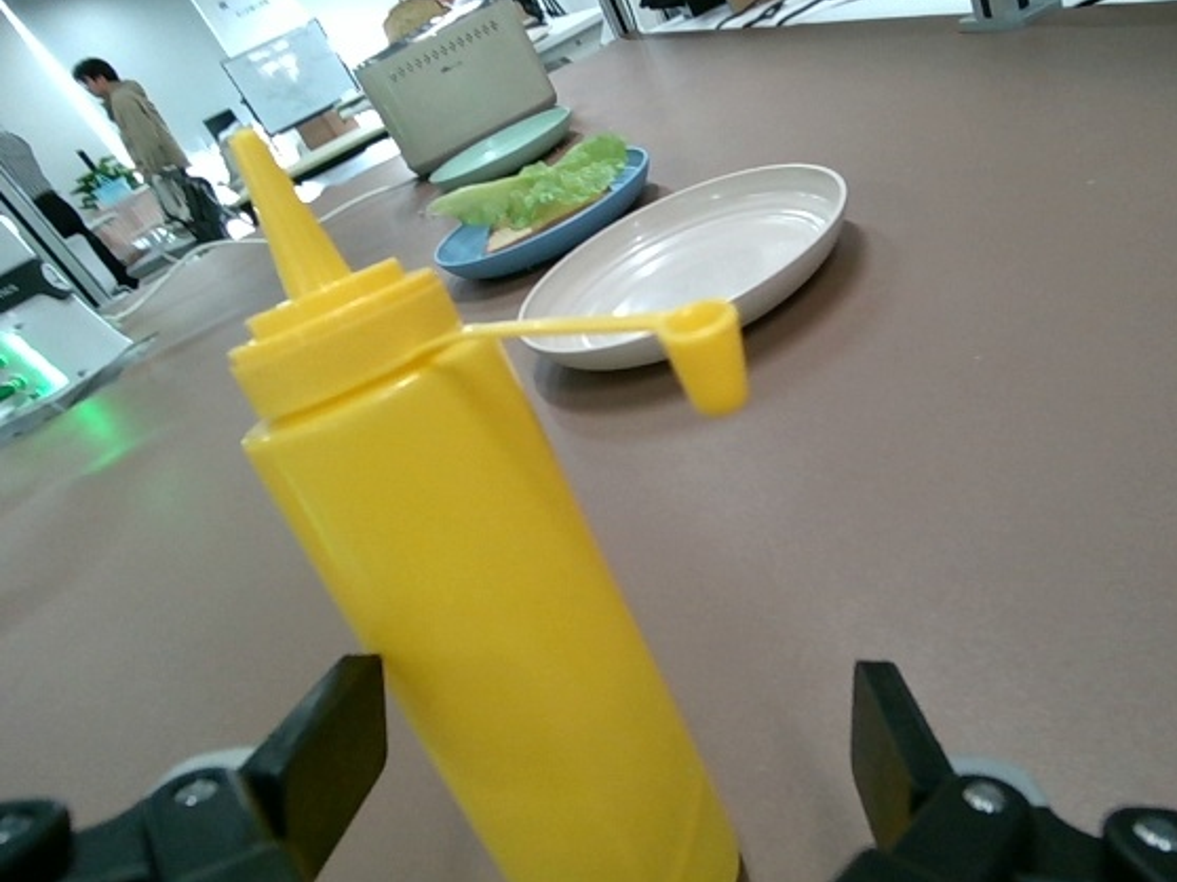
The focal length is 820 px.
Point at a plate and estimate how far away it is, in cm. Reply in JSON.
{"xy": [739, 237], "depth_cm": 49.2}
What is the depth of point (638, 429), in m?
0.368
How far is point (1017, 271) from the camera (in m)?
0.349
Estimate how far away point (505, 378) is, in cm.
13.8
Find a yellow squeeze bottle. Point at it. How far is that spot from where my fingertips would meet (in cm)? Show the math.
Where the fingertips would meet: pixel (627, 680), depth: about 16.4 cm
Yellow squeeze bottle: pixel (401, 452), depth: about 12.4 cm
Ahead = object depth - fingertip depth = 12.4 - 16.4 = -4.0 cm
Right of the fingertips: about -3.2 cm
Down from the fingertips: about -4.9 cm
Straight-line distance = sqrt(ahead^2 + right^2 + down^2) = sqrt((-4.0)^2 + (-3.2)^2 + (-4.9)^2) = 7.1 cm
